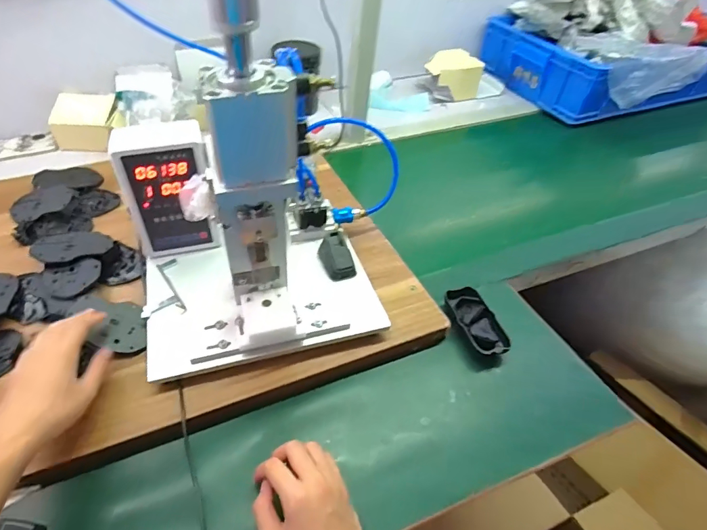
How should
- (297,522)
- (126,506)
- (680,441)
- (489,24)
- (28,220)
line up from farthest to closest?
(489,24) → (680,441) → (28,220) → (126,506) → (297,522)

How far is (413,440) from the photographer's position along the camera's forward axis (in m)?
0.527

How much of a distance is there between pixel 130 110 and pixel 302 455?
32.46 inches

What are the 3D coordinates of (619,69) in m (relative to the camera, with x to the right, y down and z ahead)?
(0.573, -0.427, 0.990)

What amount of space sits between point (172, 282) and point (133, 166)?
16.5 centimetres

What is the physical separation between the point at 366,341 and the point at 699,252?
3.276 ft

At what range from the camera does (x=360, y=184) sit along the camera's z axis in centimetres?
102.9

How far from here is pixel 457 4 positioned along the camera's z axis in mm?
1188

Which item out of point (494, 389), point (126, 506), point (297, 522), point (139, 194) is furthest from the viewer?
point (494, 389)

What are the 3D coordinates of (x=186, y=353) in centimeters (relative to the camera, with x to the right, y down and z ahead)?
(-20.2, 10.6, 48.8)

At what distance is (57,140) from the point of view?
2.889ft

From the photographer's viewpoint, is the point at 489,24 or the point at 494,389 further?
the point at 489,24

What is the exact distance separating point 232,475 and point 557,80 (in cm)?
112.7

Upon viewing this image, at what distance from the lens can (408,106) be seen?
1125 millimetres

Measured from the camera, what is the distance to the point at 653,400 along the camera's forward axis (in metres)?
1.240

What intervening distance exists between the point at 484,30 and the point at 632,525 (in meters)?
1.257

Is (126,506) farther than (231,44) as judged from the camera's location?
Yes

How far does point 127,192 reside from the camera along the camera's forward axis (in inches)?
20.33

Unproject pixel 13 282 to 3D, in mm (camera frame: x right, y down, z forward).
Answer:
(-488, 26, 556)

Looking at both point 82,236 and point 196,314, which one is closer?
point 196,314

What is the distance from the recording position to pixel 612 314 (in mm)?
1312

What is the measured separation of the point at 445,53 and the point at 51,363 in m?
1.137

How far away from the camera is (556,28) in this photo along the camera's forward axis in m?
1.101
